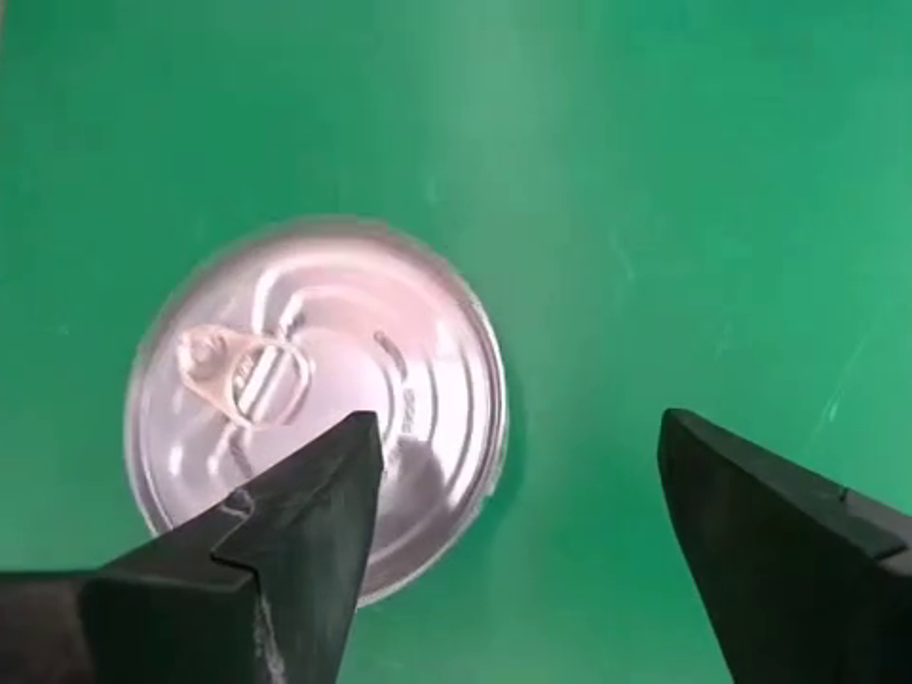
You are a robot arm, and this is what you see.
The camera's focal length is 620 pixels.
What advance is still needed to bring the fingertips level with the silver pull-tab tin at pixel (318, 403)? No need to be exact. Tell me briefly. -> Still 3 cm.
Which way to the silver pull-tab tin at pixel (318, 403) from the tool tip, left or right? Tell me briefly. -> Easy: left.
